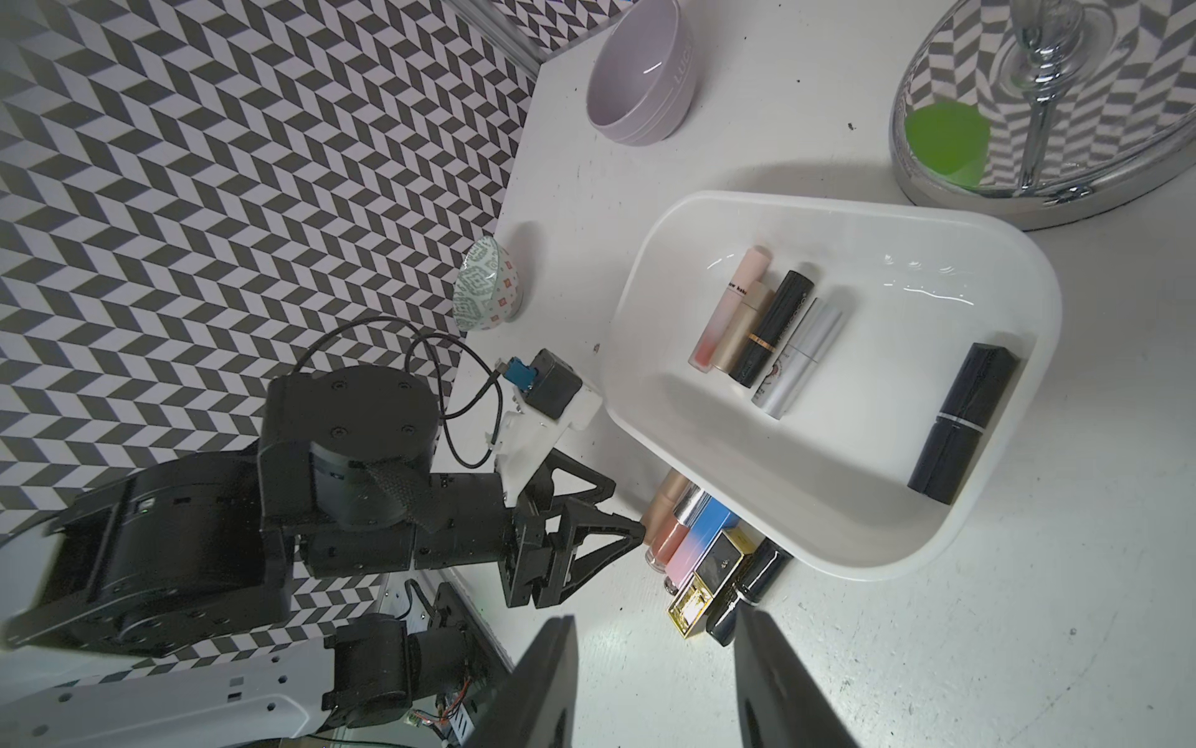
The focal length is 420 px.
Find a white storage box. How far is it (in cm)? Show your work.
Pixel: (776, 202)
Opposite edges: (638, 252), (1006, 447)
Span in the image = √((1006 − 638)² + (447 − 252)²) = 416 px
Real span ≈ 24.1 cm
Distance from the camera = focal length × real span / span in the image = 420 × 24.1 / 416 = 24.3 cm
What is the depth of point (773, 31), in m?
0.35
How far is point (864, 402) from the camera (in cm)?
25.1
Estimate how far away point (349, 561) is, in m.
0.23
